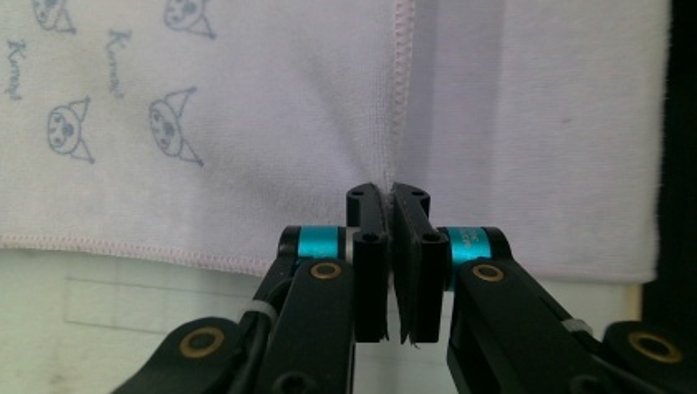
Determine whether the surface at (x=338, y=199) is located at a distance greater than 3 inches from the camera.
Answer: yes
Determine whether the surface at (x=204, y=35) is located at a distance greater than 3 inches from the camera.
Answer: yes
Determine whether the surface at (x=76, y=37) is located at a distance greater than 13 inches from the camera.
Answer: no
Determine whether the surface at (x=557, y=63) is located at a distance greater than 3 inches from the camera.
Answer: yes
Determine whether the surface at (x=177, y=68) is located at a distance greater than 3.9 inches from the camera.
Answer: yes
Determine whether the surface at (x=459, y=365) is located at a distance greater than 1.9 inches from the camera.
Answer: yes
